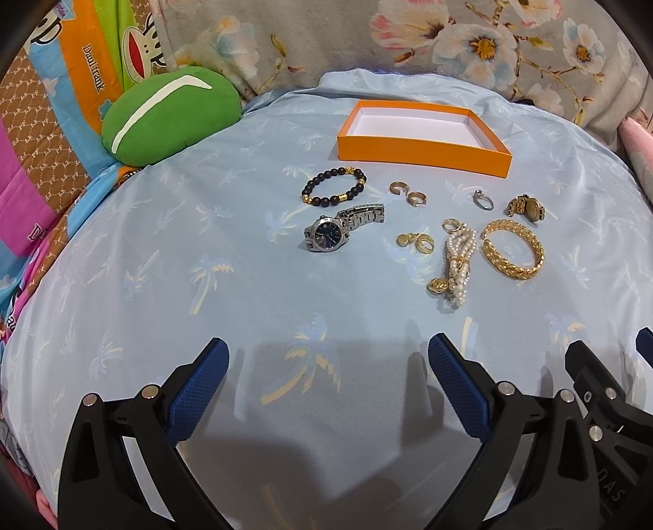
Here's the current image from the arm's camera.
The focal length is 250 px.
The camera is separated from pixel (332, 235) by 17.4 centimetres.
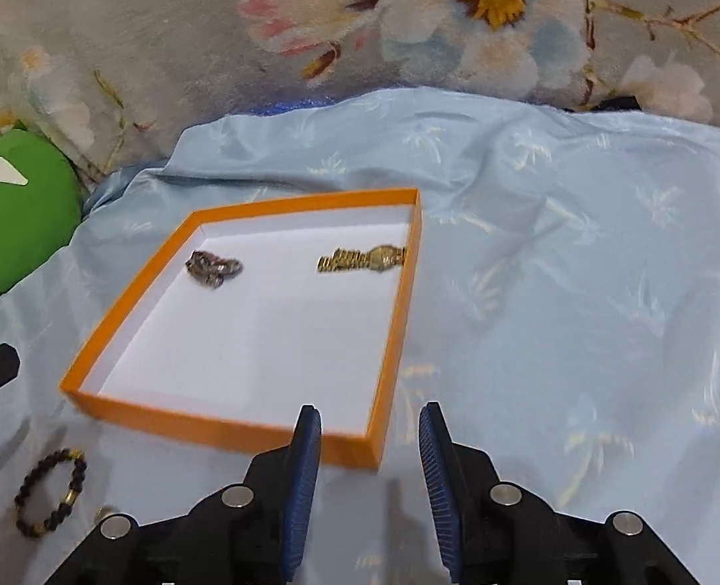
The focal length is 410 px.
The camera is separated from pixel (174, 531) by 6.7 centimetres.
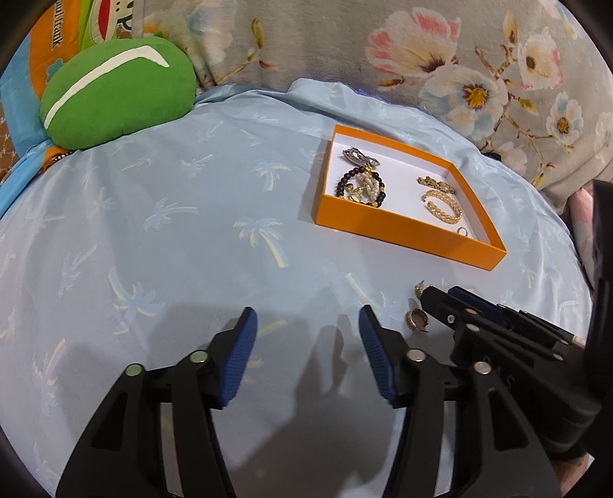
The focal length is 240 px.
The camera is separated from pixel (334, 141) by 33.0 centimetres.
